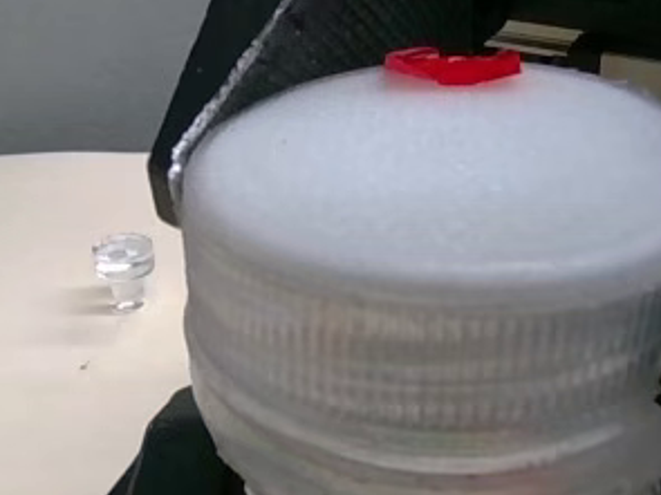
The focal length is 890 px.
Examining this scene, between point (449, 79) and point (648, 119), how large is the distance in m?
0.016

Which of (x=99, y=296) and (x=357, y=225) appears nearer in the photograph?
(x=357, y=225)

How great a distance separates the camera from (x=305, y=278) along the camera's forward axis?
2.11 inches

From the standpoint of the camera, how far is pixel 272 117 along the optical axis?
7.0cm

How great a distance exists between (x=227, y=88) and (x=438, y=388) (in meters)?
0.031

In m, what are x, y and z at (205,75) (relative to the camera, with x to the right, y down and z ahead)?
(-0.010, -0.014, 0.072)

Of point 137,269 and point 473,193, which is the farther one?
point 137,269

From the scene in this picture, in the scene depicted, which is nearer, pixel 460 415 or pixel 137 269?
pixel 460 415

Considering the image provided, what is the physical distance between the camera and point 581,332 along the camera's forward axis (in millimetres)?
52

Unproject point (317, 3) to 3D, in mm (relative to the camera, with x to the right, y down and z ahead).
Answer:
(-1, -21, 78)

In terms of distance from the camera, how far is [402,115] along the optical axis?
65 millimetres

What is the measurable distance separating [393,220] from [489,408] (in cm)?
1.3

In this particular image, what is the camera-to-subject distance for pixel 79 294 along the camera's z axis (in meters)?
0.431

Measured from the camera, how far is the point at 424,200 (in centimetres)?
5.6

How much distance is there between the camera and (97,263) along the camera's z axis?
418 mm

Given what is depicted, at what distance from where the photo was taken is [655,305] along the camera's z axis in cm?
5.4

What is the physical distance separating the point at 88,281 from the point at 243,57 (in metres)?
0.390
